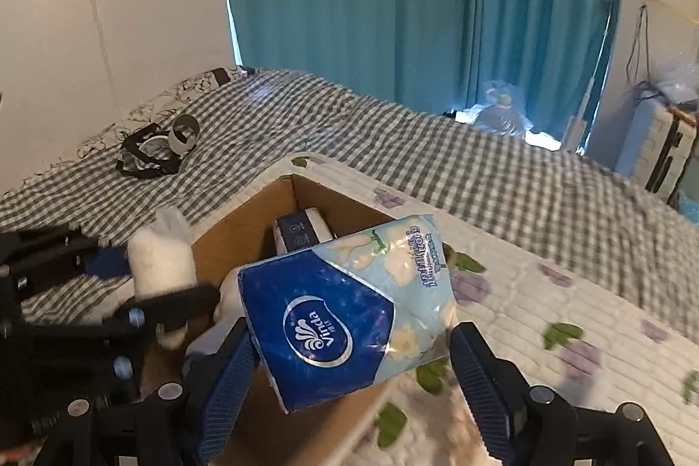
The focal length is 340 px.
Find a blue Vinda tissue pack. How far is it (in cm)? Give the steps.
Pixel: (352, 307)
Edges: (329, 239), (373, 384)
Apparent size = √((373 - 329)² + (384 - 239)²) = 152 px
Real size ≈ 5.2 cm
Depth = focal length · real size / apparent size = 340 · 5.2 / 152 = 11.6 cm
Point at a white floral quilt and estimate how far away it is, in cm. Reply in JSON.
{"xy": [579, 362], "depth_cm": 26.1}
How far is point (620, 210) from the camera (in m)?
0.38
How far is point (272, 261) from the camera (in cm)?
11.0
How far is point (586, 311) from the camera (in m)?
0.29
